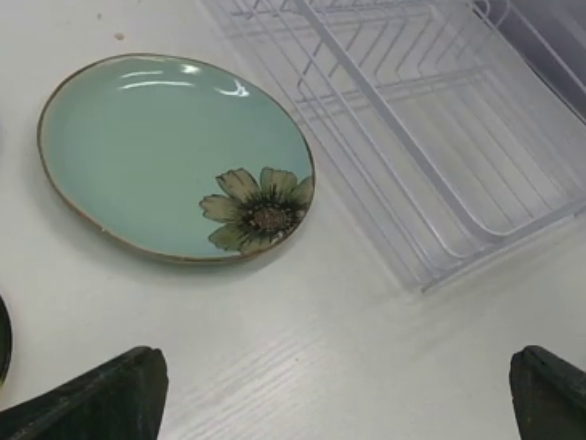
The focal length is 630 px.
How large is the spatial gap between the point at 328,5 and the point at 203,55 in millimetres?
180

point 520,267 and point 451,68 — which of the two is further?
point 451,68

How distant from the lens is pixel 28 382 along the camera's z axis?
1.199 feet

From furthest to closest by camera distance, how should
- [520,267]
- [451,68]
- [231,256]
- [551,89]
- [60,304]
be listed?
[551,89], [451,68], [520,267], [231,256], [60,304]

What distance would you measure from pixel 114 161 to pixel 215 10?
21.6 centimetres

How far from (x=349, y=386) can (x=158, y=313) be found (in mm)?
138

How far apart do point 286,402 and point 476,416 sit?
0.15m

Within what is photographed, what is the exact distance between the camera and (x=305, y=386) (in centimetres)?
41.8

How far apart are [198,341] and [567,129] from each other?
1.699 feet

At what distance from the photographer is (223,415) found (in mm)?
389

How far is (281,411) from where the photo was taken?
40.2 centimetres

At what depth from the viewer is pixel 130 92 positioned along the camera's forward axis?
52.0cm

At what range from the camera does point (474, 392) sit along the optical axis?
458 millimetres

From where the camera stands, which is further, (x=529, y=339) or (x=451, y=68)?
(x=451, y=68)

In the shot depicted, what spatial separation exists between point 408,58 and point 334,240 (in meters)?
0.28

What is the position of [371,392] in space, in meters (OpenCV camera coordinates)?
(0.055, 0.122, 0.431)

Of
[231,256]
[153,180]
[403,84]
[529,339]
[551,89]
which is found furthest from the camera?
[551,89]

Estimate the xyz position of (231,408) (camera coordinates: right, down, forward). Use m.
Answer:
(-0.039, 0.119, 0.394)

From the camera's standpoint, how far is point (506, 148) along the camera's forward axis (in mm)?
652

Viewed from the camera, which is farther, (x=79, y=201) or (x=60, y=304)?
(x=79, y=201)

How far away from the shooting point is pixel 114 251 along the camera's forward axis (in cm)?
43.4

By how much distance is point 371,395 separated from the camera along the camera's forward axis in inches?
16.92

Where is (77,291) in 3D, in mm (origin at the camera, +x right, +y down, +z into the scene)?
(-134, 46, 408)
